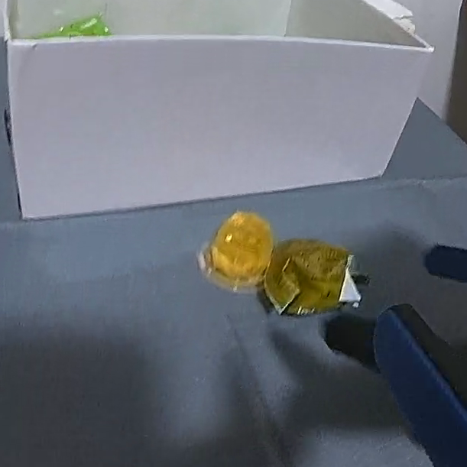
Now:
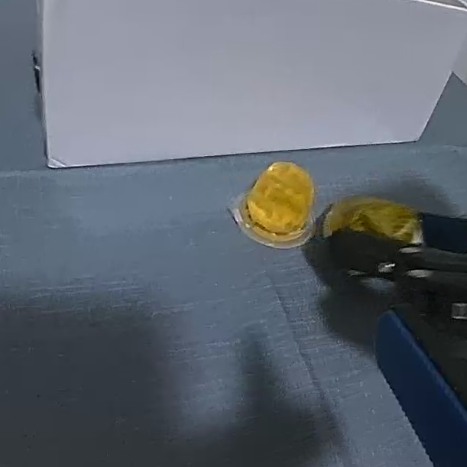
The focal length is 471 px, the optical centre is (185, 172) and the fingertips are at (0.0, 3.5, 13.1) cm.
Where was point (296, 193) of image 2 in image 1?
[256, 240]
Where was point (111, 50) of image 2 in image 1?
[74, 113]
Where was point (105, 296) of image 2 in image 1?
[77, 339]
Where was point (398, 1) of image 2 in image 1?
[351, 51]
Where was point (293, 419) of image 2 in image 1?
[250, 450]
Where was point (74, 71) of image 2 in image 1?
[44, 130]
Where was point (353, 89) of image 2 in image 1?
[312, 134]
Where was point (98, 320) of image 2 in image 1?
[74, 357]
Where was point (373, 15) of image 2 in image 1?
[327, 66]
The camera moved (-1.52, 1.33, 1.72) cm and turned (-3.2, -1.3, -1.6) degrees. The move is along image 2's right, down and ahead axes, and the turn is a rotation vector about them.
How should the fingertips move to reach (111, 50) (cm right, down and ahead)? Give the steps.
Match in image 1: (74, 113)
Lens distortion: too large to triangulate
Estimated depth ≈ 22.2 cm
Right of the camera ≈ -3.6 cm
Down from the camera ≈ -5.9 cm
From the fingertips = (right, down, depth) − fingertips = (-3.6, -5.9, 22.2) − (0.0, 3.5, 13.1) = (-3.6, -9.4, 9.1) cm
Would closing now pinch that exact spot? no
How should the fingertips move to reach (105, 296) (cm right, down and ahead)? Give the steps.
Match in image 1: (77, 339)
Lens distortion: too large to triangulate
Estimated depth ≈ 21.1 cm
Right of the camera ≈ -3.7 cm
Down from the camera ≈ 5.8 cm
From the fingertips = (right, down, depth) − fingertips = (-3.7, 5.8, 21.1) − (0.0, 3.5, 13.1) = (-3.7, 2.3, 8.0) cm
Would closing now pinch that exact spot? no
